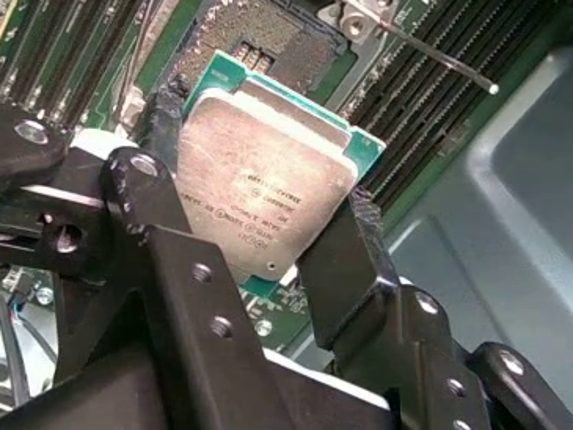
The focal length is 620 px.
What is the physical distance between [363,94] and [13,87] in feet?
0.427

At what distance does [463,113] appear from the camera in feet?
0.802

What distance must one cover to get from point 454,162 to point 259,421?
0.205m

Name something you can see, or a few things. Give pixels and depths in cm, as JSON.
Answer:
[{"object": "thin metal lever rod", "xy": [467, 72], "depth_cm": 23.4}, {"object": "cpu", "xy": [267, 190], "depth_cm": 14.6}]

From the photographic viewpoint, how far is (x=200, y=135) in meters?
0.141

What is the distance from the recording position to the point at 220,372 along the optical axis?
0.073 m

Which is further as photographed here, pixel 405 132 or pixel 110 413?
pixel 405 132

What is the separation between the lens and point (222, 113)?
0.455 feet

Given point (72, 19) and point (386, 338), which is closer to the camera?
point (386, 338)

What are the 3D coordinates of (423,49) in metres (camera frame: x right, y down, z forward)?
(0.048, -0.059, 0.228)

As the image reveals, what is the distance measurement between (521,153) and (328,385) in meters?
0.169

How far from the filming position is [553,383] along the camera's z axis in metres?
0.174

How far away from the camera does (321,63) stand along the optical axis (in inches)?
8.94

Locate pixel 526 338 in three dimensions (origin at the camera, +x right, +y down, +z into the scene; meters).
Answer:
(0.069, 0.036, 0.188)

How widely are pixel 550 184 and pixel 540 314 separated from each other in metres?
0.050

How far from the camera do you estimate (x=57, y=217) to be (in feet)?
0.337

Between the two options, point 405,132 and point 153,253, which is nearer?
point 153,253

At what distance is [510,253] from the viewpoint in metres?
0.210
